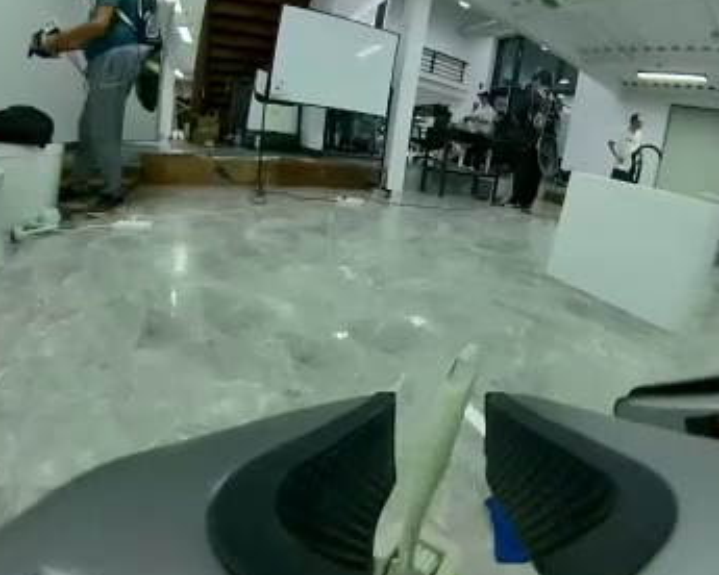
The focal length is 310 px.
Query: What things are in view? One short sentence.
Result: In view are gripper fingers, a pale handle, a blue item, a whiteboard on a stand, white panels, tables, stairs and several people.
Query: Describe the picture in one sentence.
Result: A gripper with dark ribbed fingers is around a pale, slender handle above a shiny marbled floor, with people and a whiteboard in the room beyond.
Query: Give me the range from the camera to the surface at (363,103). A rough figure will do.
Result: approximately 2.7 m
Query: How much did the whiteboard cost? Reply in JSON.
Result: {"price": null, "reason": "The photo doesn't show what the whiteboard cost."}
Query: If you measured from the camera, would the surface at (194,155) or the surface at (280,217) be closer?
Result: the surface at (280,217)
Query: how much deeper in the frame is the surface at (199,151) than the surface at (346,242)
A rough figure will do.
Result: approximately 1.4 m
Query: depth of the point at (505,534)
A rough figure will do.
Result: approximately 0.4 m
